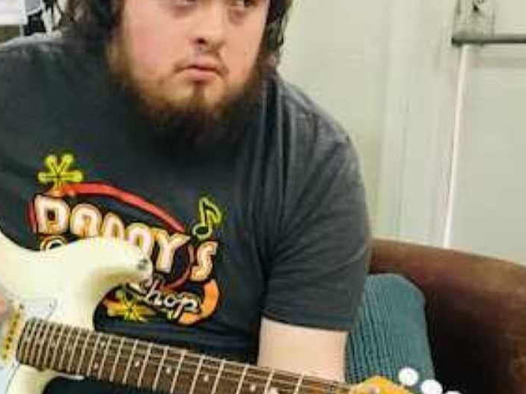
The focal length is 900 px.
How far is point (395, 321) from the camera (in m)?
1.34
